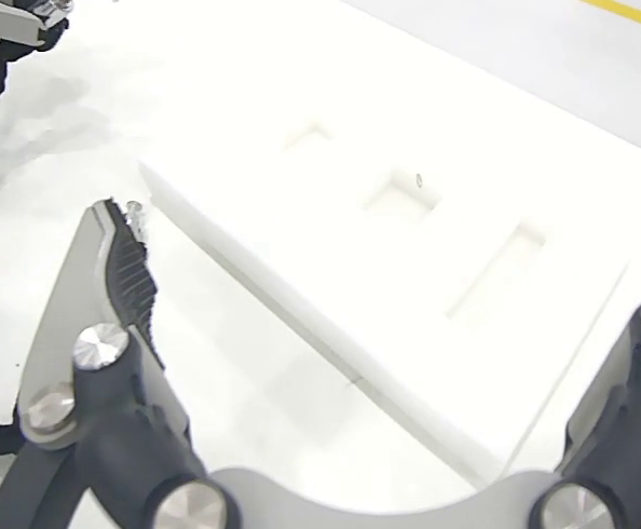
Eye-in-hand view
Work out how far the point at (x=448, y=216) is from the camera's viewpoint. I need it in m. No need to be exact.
It's roughly 0.33 meters from the lens.
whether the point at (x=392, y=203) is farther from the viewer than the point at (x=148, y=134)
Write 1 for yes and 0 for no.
0
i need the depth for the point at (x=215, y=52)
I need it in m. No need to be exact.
0.50 meters, roughly.
